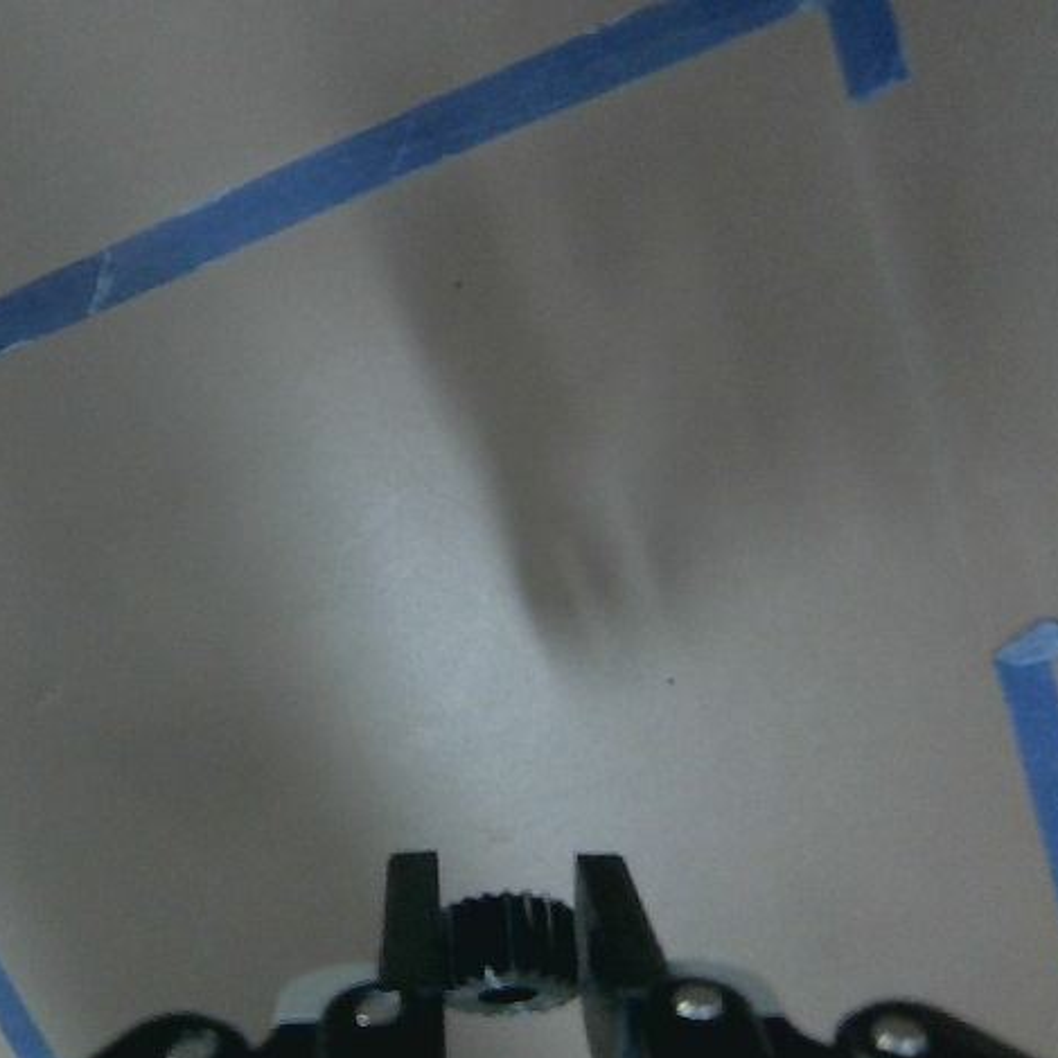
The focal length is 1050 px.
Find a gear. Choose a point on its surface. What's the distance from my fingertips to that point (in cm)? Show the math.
Where the fingertips would meet: pixel (505, 919), depth ≈ 16.0 cm
Gear: pixel (510, 941), depth ≈ 14.3 cm
Forward = object depth - fingertip depth = 14.3 - 16.0 = -1.7 cm
Right of the fingertips ≈ -0.1 cm
Down from the fingertips ≈ -0.3 cm
Distance = sqrt(forward^2 + right^2 + down^2) = sqrt((-1.7)^2 + (-0.1)^2 + (-0.3)^2) = 1.7 cm
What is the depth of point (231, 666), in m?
0.22
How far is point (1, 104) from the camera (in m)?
0.19
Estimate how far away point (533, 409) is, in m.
0.20
